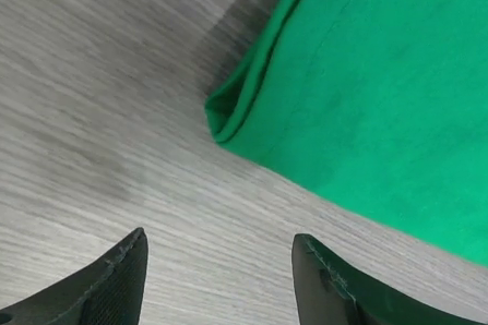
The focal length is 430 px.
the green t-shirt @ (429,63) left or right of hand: right
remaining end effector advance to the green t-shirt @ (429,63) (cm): 5
